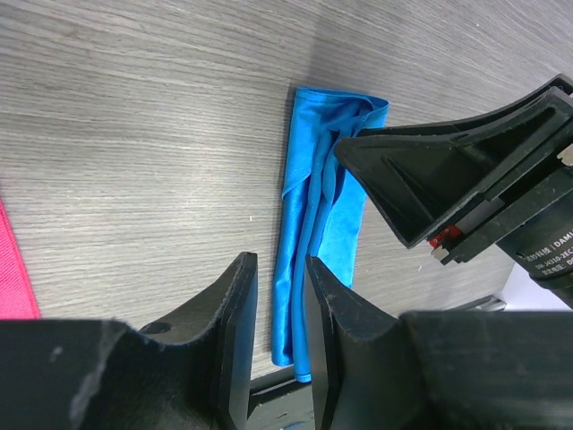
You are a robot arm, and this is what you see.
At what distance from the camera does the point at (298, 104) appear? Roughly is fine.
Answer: 24 cm
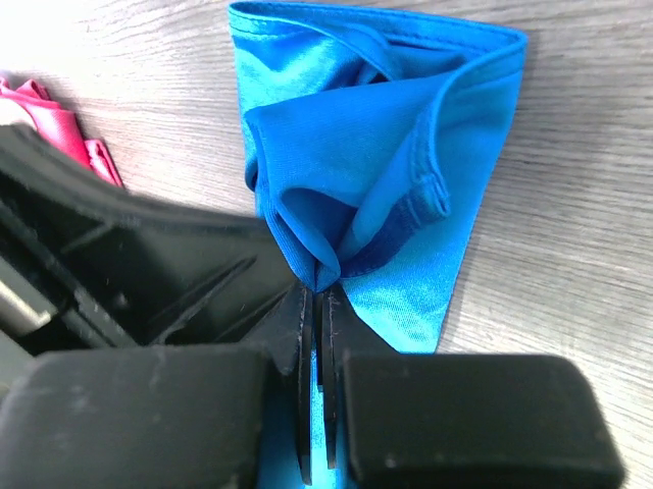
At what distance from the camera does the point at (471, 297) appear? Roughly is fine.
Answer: 15 cm
